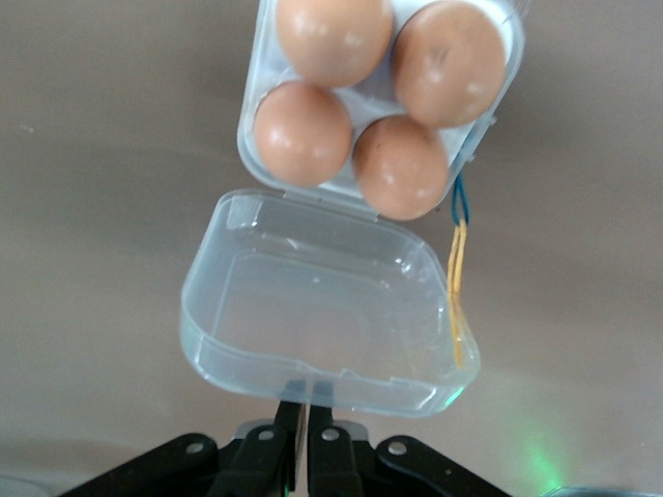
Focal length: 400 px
farther from camera: point (x=398, y=35) or point (x=528, y=142)?

point (x=528, y=142)

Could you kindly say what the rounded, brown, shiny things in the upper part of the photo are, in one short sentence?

They are brown eggs.

What is the distance between the camera and point (x=212, y=464)?

11 centimeters

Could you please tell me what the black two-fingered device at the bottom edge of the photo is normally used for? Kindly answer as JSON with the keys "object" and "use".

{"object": "gripper", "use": "grasping and holding objects"}

The brown egg at (x=304, y=136) or point (x=641, y=387), which one's closer?

the brown egg at (x=304, y=136)

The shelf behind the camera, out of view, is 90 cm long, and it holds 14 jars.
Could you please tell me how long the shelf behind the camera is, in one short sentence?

The shelf is 90 cm long.

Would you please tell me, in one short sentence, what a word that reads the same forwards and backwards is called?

It is called a palindrome.

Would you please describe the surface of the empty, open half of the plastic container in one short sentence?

It is smooth and see-through, with a few shiny highlights.

